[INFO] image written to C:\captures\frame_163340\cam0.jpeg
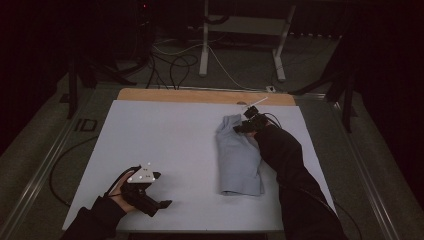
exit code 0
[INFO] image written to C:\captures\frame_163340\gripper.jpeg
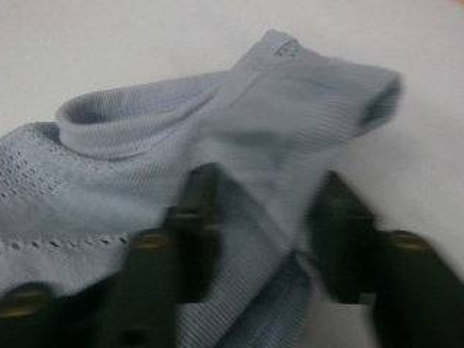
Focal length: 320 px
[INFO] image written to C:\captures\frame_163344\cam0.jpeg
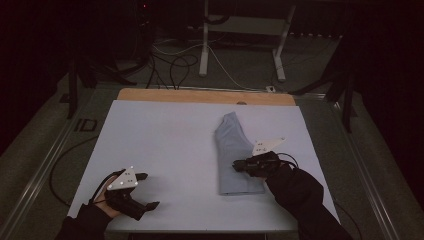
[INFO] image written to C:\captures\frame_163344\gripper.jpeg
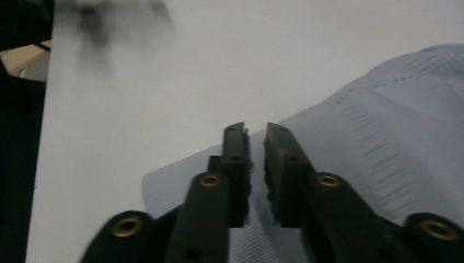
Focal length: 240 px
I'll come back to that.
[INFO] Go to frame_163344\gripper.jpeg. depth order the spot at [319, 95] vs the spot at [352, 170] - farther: spot at [319, 95]
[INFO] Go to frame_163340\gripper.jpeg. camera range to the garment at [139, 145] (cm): 12
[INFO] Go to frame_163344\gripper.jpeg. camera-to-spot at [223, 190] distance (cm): 7
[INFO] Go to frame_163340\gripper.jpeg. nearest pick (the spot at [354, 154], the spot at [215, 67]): spot at [354, 154]
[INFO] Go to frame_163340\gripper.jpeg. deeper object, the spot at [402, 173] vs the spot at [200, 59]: spot at [200, 59]
